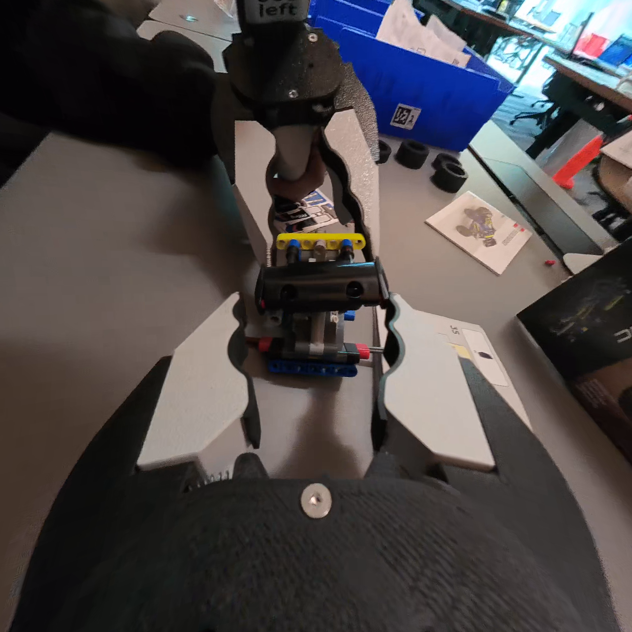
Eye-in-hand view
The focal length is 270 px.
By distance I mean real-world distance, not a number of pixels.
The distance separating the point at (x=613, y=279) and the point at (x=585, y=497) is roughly 15.2 cm.
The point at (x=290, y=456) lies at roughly 14.9 cm from the camera.
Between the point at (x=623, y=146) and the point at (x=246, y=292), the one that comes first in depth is the point at (x=246, y=292).
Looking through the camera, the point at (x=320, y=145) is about 17.7 cm away.
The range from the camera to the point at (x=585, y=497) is 17.7 cm.
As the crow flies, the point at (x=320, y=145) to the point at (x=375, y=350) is 14.4 cm.
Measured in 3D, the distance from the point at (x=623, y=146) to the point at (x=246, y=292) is 41.3 cm.
